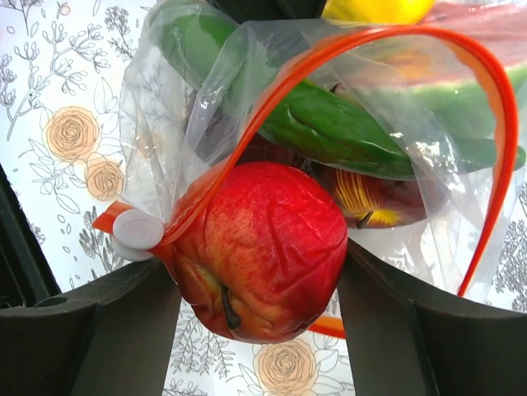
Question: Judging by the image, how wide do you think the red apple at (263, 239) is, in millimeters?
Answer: About 66 millimeters.

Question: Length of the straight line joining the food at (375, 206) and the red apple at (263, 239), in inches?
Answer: About 2.7 inches.

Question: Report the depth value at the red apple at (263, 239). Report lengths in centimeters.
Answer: About 10.8 centimeters.

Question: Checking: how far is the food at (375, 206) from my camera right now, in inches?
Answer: About 6.0 inches.

